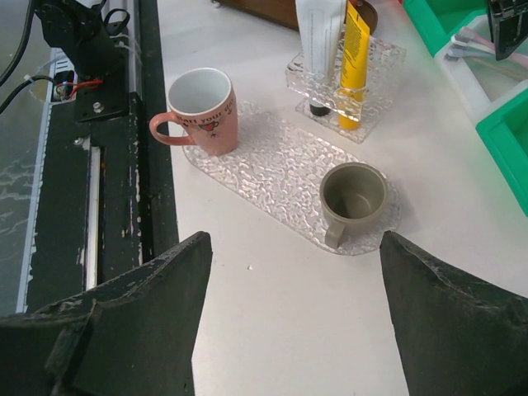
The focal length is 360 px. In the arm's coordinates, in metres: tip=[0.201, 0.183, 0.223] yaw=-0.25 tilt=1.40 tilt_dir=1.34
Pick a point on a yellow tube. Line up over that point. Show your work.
Yellow tube: pixel (356, 45)
Spot straight below the gripper: (314, 325)
Error right in the image ≈ 0.049 m
Error up in the image ≈ 0.234 m
Image right, in the arm's axes = (cos(yaw), sin(yaw)) = (cos(-0.25), sin(-0.25)) = (0.969, -0.247)
Image up, in the arm's axes = (-sin(yaw), cos(yaw)) = (0.247, 0.969)
Move = error right × image right + error up × image up = 0.049 × (0.969, -0.247) + 0.234 × (0.247, 0.969) = (0.105, 0.215) m
Target = tip + move = (0.201, 0.183) + (0.105, 0.215) = (0.306, 0.398) m
Distance to move = √(0.105² + 0.215²) = 0.239 m
Lined up before moving (within 0.02 m)? 0.239 ≥ 0.02, so no
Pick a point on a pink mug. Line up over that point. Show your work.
Pink mug: pixel (200, 92)
Spot straight below the gripper: (314, 325)
Error right in the image ≈ -0.120 m
Error up in the image ≈ 0.236 m
Image right, in the arm's axes = (cos(yaw), sin(yaw)) = (cos(-0.25), sin(-0.25)) = (0.969, -0.247)
Image up, in the arm's axes = (-sin(yaw), cos(yaw)) = (0.247, 0.969)
Move = error right × image right + error up × image up = -0.120 × (0.969, -0.247) + 0.236 × (0.247, 0.969) = (-0.058, 0.258) m
Target = tip + move = (0.201, 0.183) + (-0.058, 0.258) = (0.143, 0.441) m
Distance to move = √((-0.058)² + 0.258²) = 0.264 m
Lined up before moving (within 0.02 m)? 0.264 ≥ 0.02, so no
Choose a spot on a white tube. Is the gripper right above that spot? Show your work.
White tube: pixel (319, 62)
Spot straight below the gripper: (314, 325)
Error right in the image ≈ 0.014 m
Error up in the image ≈ 0.254 m
Image right, in the arm's axes = (cos(yaw), sin(yaw)) = (cos(-0.25), sin(-0.25)) = (0.969, -0.247)
Image up, in the arm's axes = (-sin(yaw), cos(yaw)) = (0.247, 0.969)
Move = error right × image right + error up × image up = 0.014 × (0.969, -0.247) + 0.254 × (0.247, 0.969) = (0.076, 0.243) m
Target = tip + move = (0.201, 0.183) + (0.076, 0.243) = (0.277, 0.426) m
Distance to move = √(0.076² + 0.243²) = 0.255 m
Lined up (within 0.02 m)? 0.255 ≥ 0.02, so no
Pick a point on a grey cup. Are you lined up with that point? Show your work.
Grey cup: pixel (354, 194)
Spot straight below the gripper: (314, 325)
Error right in the image ≈ 0.046 m
Error up in the image ≈ 0.132 m
Image right, in the arm's axes = (cos(yaw), sin(yaw)) = (cos(-0.25), sin(-0.25)) = (0.969, -0.247)
Image up, in the arm's axes = (-sin(yaw), cos(yaw)) = (0.247, 0.969)
Move = error right × image right + error up × image up = 0.046 × (0.969, -0.247) + 0.132 × (0.247, 0.969) = (0.077, 0.117) m
Target = tip + move = (0.201, 0.183) + (0.077, 0.117) = (0.278, 0.300) m
Distance to move = √(0.077² + 0.117²) = 0.140 m
Lined up (within 0.02 m)? 0.140 ≥ 0.02, so no
